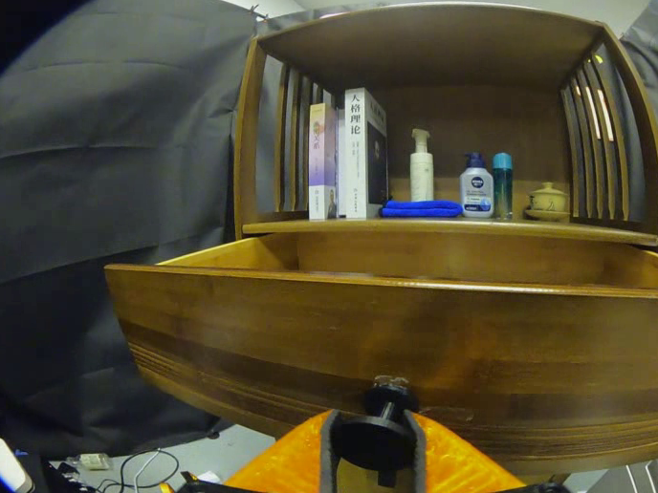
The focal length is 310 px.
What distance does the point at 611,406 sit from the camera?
0.10m

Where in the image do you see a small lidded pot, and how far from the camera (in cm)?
[547,203], 46.6 cm

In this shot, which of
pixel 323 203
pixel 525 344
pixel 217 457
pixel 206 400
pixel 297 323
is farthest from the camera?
pixel 217 457

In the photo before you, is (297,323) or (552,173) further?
(552,173)

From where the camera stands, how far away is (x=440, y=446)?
8.6 centimetres

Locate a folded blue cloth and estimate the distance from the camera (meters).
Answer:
(421,209), 0.505 meters

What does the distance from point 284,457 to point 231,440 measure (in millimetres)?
1147

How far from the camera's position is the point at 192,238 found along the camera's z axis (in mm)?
939

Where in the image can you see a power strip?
(96, 461)

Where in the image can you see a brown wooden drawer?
(446,354)

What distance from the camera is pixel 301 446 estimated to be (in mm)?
93

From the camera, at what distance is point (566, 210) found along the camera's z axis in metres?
0.51

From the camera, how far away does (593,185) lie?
399mm

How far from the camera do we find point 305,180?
57.7 cm

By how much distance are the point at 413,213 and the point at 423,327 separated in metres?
0.40

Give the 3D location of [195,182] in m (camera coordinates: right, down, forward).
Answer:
(-0.441, -0.249, 0.951)

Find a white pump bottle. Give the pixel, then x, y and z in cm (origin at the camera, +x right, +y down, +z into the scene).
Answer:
(421, 167), at (16.6, -17.5, 55.6)

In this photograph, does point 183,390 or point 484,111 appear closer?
point 183,390

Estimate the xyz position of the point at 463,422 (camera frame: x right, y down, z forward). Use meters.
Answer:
(0.071, 0.110, 0.134)

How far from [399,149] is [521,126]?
0.941 ft

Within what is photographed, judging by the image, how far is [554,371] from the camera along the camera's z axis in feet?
0.36

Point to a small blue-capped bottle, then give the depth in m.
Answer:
(476,187), 0.510 m

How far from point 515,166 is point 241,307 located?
0.64 meters
